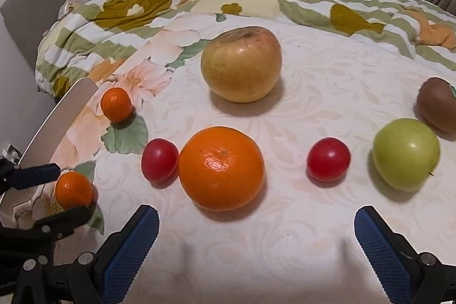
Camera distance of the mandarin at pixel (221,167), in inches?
5.3 in
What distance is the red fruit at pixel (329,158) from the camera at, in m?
0.156 m
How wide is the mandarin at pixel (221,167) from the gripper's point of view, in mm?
55 mm
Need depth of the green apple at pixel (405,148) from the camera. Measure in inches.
5.2 in
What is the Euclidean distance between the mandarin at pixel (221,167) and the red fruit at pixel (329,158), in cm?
7.4 cm
